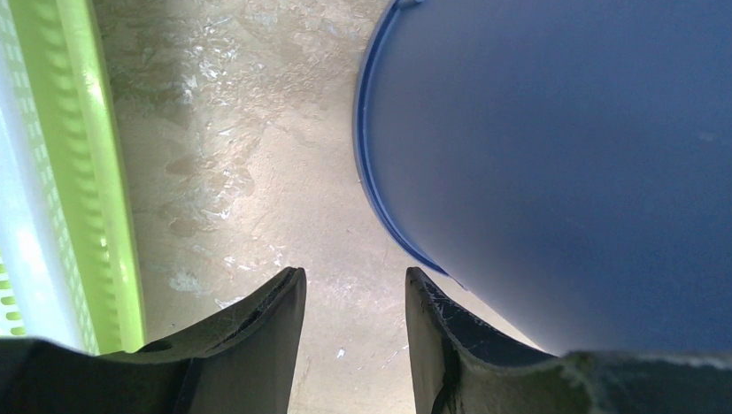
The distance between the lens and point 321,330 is 27.7 cm.
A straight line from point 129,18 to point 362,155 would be 14.3 cm long.
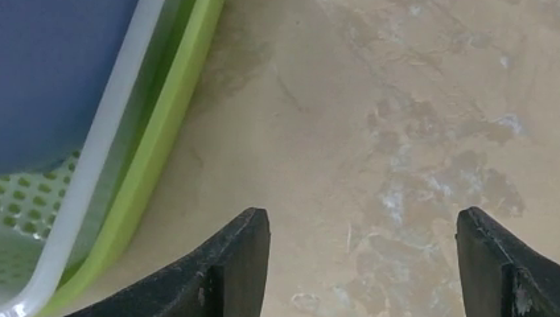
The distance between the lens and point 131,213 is 36.0 cm.
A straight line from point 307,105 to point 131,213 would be 14.2 cm long.
